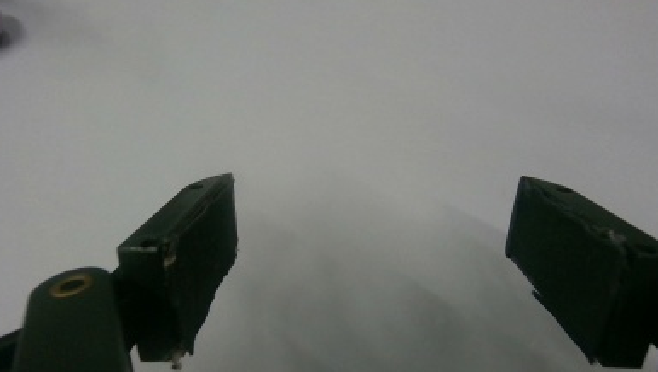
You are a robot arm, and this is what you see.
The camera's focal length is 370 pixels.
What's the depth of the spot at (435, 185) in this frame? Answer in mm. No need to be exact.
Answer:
163 mm
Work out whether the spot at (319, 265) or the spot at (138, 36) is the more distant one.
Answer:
the spot at (138, 36)
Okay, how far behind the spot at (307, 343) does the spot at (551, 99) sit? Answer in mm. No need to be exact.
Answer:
78 mm
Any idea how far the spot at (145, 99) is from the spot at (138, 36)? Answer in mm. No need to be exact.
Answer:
68 mm
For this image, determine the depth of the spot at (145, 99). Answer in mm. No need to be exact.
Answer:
198 mm
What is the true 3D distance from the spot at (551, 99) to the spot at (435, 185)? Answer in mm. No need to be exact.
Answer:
96 mm
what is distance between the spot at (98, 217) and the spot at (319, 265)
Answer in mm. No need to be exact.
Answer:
93 mm
